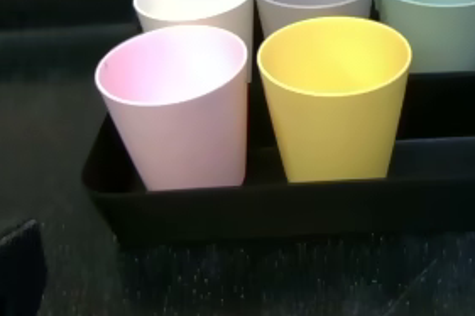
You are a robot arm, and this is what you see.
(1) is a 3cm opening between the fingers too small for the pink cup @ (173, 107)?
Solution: yes
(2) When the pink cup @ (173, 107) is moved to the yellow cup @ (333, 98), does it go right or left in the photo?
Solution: right
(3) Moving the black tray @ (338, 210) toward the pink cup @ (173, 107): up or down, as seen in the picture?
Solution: up
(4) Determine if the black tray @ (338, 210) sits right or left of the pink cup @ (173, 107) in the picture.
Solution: right
